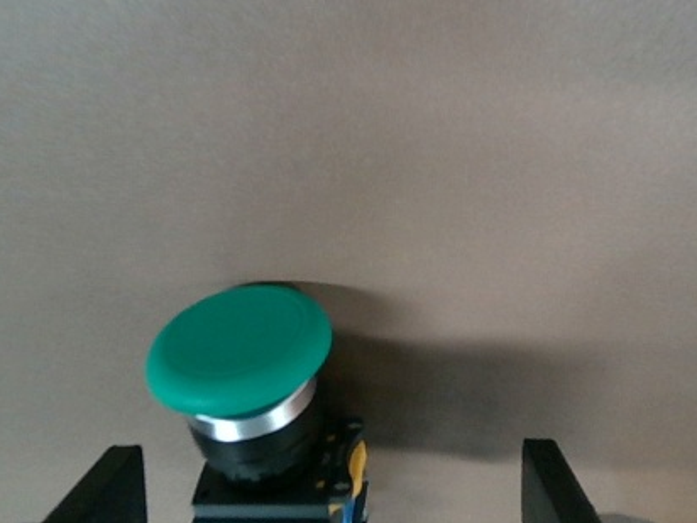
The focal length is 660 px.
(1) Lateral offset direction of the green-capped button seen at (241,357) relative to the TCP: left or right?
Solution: Left
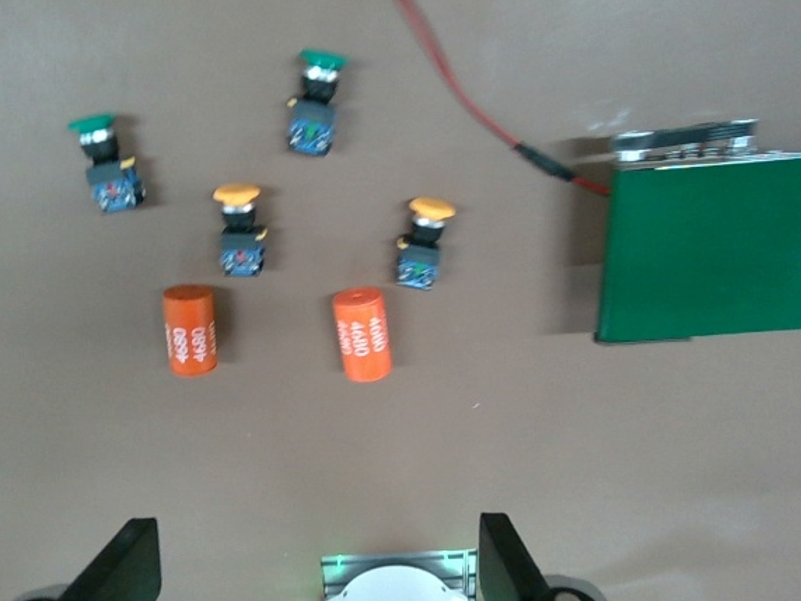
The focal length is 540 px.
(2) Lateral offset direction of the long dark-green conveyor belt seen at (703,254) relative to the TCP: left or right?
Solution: Right
